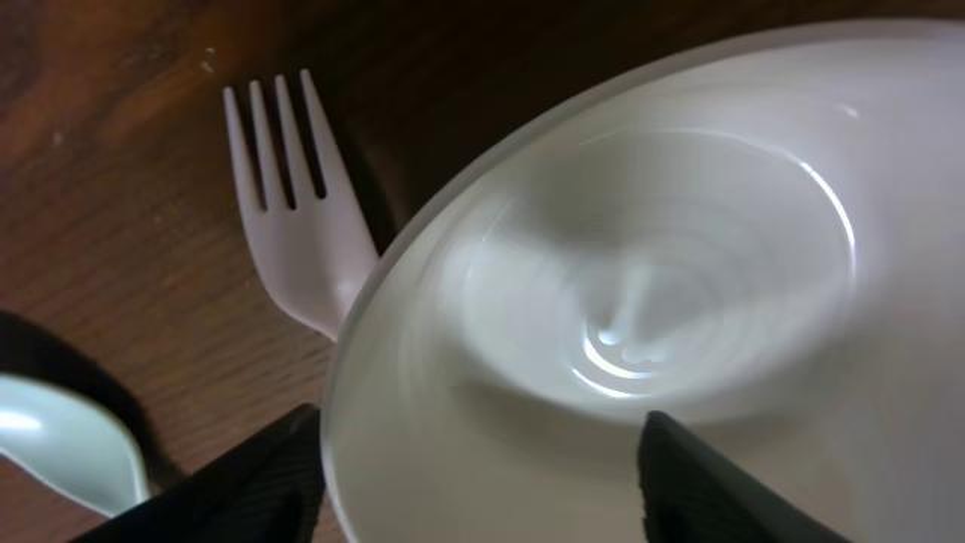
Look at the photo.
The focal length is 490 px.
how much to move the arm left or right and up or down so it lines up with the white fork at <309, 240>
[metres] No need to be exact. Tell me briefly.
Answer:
Approximately 0.03m left and 0.04m up.
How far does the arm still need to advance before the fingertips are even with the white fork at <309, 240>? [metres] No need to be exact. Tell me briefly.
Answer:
0.02m ahead.
